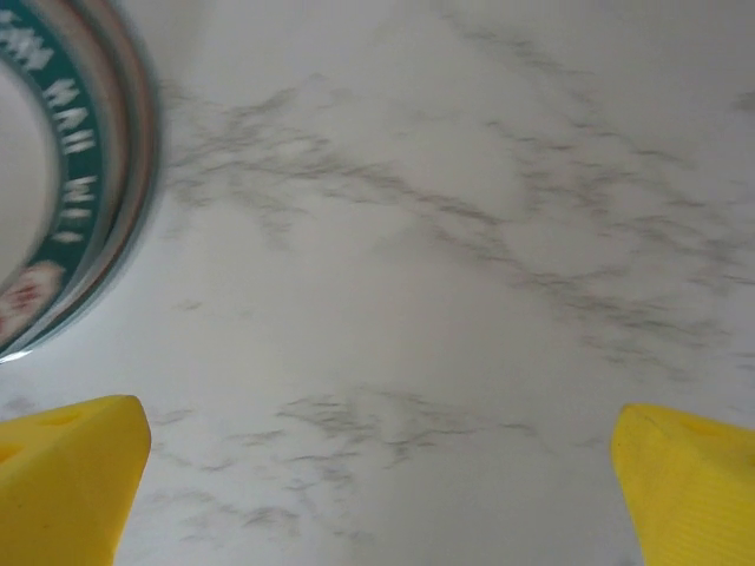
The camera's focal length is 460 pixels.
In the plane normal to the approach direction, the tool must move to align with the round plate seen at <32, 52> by 14.4 cm left and 6.2 cm up.
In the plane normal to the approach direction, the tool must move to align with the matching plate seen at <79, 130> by 12.4 cm left and 3.4 cm up.
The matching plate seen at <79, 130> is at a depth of 18.7 cm.
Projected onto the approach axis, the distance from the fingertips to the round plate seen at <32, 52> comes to 13.8 cm.
